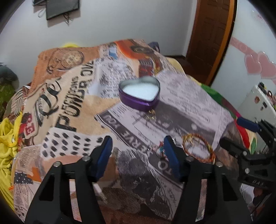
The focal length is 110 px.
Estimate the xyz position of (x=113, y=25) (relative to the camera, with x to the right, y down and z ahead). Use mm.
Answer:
(-307, -1069, 975)

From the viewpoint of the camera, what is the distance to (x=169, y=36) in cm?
143.5

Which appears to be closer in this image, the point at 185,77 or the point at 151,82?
the point at 151,82

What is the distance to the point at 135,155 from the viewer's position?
0.485 ft

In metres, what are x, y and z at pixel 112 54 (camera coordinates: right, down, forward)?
(-0.159, -0.351, 0.574)

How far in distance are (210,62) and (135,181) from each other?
1.978 metres

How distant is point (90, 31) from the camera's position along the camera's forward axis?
2.970 feet

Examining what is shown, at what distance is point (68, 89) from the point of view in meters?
0.252

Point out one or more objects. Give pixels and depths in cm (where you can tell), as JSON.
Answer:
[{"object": "red-gold twisted bangle", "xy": [198, 148]}, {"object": "newspaper-print blanket", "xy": [72, 110], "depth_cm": 17.7}, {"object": "gold ring", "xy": [151, 115]}, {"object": "purple heart-shaped tin", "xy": [140, 94], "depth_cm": 23.6}]

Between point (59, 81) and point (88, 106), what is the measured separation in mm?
161

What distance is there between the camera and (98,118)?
0.204 meters

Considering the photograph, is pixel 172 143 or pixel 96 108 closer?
pixel 172 143

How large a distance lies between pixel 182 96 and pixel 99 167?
25.2 centimetres

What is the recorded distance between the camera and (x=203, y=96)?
268 millimetres

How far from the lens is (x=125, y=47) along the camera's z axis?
59.7 cm

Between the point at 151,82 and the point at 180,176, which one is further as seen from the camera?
the point at 151,82

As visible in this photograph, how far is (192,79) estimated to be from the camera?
337 millimetres

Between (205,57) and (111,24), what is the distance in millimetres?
1587
